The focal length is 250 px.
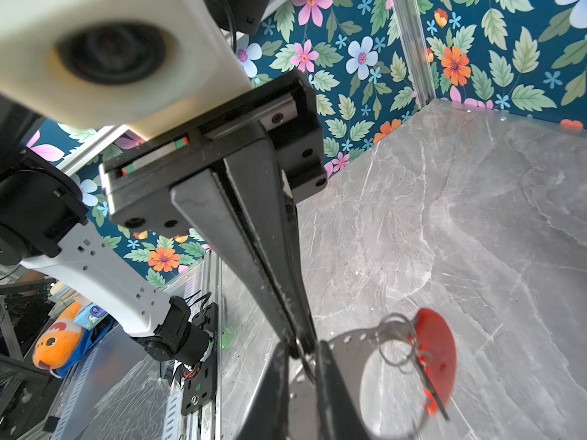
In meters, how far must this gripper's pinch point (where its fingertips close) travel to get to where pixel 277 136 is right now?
0.09

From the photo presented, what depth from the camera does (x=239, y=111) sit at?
0.11 metres

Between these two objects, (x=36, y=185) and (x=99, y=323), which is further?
(x=99, y=323)

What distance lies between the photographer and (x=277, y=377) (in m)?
0.07

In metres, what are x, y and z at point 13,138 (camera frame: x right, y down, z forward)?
(-0.250, -0.068, 0.228)

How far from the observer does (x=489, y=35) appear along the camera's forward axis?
1.452ft

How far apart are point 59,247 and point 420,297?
1.522 feet

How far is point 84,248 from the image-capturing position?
0.32 meters

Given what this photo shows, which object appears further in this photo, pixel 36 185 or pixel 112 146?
pixel 112 146

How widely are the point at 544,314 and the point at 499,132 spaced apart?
13.36 inches

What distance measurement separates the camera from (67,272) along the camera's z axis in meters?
0.31

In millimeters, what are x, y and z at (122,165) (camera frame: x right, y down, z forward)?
(-73, -22, 108)

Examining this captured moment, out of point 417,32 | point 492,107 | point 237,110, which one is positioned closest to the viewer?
point 237,110

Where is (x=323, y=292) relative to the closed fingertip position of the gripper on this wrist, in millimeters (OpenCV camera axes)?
(54, 77, 361)

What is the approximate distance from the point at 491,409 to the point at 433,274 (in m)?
0.16

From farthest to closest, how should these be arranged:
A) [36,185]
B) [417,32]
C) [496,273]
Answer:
1. [417,32]
2. [496,273]
3. [36,185]

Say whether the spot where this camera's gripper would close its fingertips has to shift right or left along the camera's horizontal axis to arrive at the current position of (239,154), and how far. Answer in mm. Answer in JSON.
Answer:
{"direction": "left", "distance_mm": 24}

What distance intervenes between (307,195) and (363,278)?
0.31m

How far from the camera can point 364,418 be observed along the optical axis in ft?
1.01

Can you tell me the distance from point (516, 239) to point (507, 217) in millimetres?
38

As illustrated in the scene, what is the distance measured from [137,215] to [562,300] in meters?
0.41

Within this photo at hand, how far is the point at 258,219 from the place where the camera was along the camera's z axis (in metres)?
0.10

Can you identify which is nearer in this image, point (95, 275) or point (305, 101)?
point (305, 101)

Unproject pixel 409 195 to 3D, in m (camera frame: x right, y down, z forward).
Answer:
(0.233, -0.046, 0.486)

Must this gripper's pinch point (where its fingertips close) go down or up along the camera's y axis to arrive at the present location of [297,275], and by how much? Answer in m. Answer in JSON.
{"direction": "up", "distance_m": 0.026}

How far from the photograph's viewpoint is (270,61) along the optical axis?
580 mm

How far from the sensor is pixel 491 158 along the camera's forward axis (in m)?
0.43
